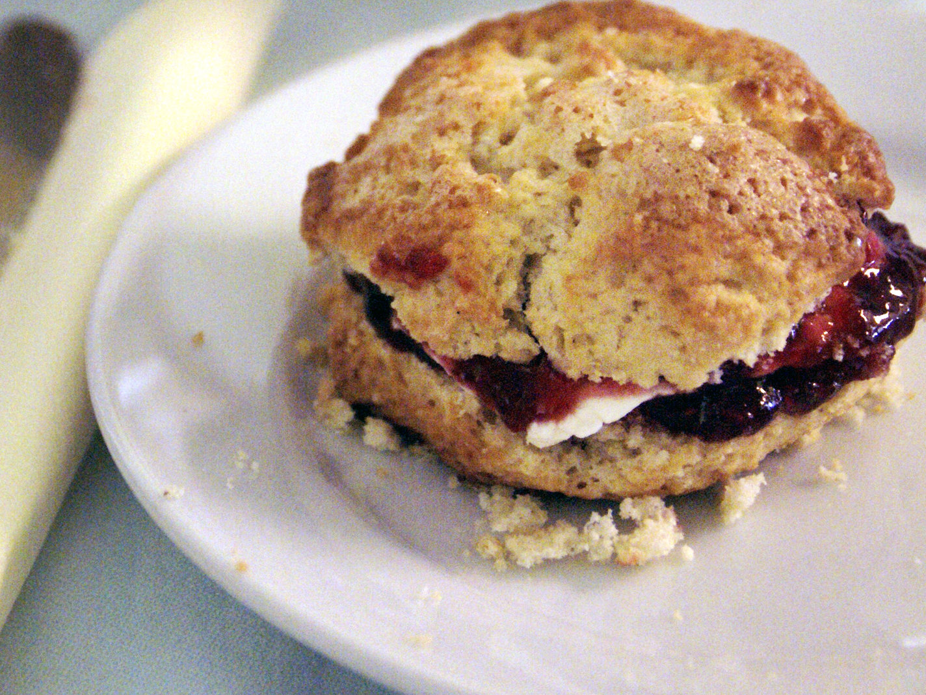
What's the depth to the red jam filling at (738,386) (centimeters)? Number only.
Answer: 23.4
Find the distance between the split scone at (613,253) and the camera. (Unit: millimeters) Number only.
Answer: 232
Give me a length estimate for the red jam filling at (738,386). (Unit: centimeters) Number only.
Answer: 5.9
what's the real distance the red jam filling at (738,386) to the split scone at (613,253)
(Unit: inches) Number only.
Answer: 0.8
